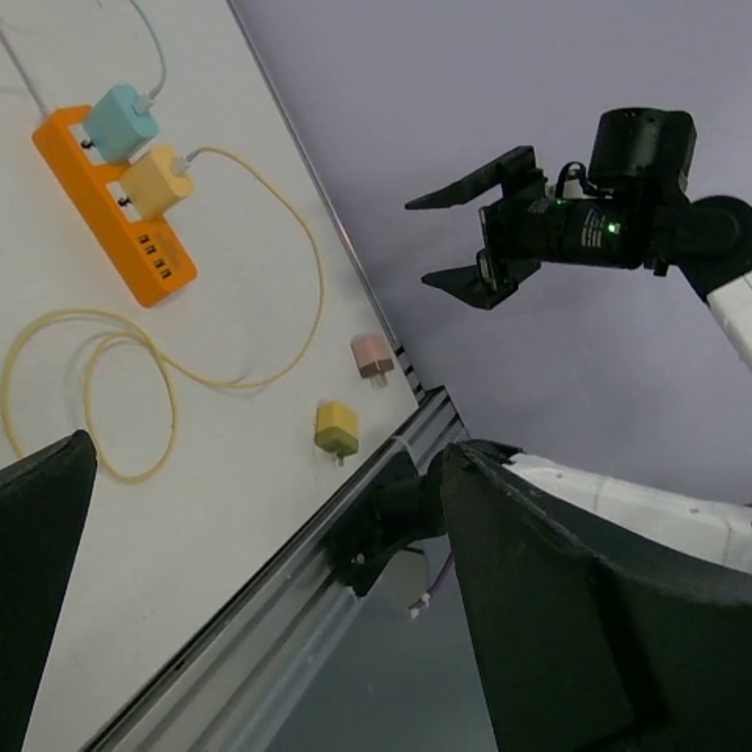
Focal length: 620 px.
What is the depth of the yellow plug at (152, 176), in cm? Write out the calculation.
True size: about 4.2 cm
Opposite edges: (139, 158), (173, 205)
Size in pixels = sqrt((173 - 139)^2 + (205 - 158)^2) = 58 px
Distance = focal length * true size / size in pixels = 620 * 4.2 / 58 = 44.9 cm
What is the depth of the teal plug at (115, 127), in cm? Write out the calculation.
True size: about 5.4 cm
Opposite edges: (95, 145), (148, 99)
Size in pixels = sqrt((148 - 95)^2 + (145 - 99)^2) = 70 px
Distance = focal length * true size / size in pixels = 620 * 5.4 / 70 = 47.8 cm
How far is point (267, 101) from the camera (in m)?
0.773
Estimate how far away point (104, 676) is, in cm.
37.5
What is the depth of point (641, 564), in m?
0.076
